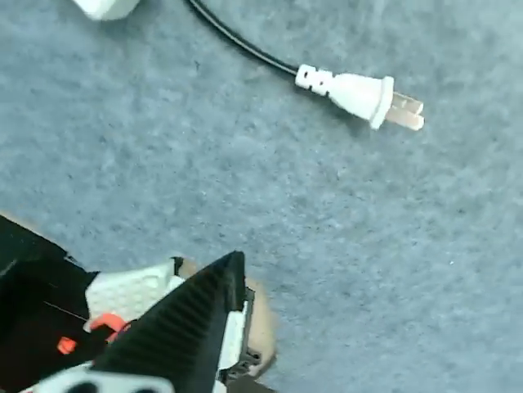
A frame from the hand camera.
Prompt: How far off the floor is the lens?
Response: Approximately 16.2 cm.

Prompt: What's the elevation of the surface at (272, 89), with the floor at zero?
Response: Approximately 0.0 cm.

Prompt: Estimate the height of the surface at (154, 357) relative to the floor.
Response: Approximately 11.4 cm.

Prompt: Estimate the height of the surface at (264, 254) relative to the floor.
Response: Approximately 0.0 cm.

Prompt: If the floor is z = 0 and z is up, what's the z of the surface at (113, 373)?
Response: Approximately 12.1 cm.

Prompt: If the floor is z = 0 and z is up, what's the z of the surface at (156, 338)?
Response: Approximately 10.9 cm.

